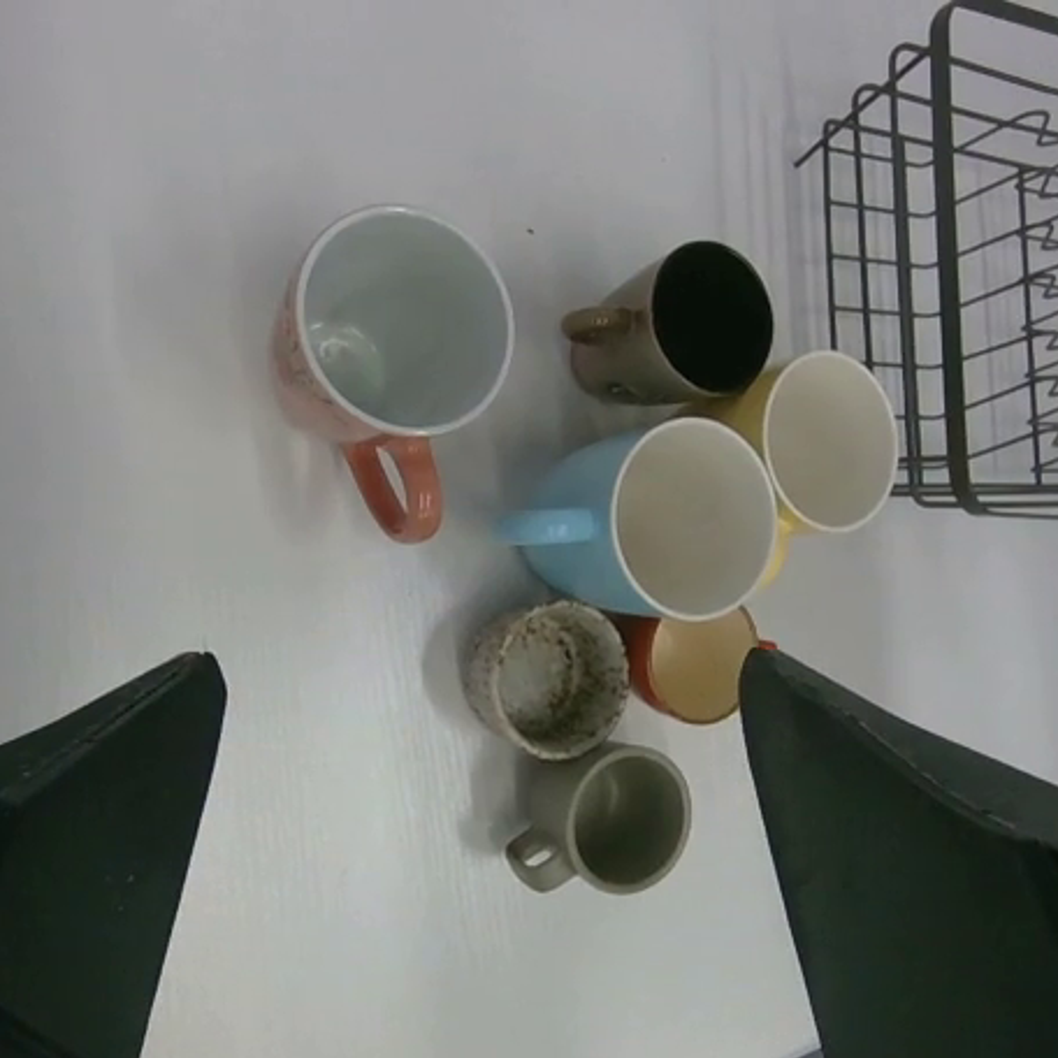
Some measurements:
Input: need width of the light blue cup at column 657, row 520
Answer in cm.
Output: 9.4 centimetres
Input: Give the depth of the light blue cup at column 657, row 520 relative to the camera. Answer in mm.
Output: 428 millimetres
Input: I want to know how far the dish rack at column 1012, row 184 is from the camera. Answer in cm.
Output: 60.4 centimetres
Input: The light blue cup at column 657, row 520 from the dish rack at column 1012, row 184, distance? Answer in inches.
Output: 15.9 inches
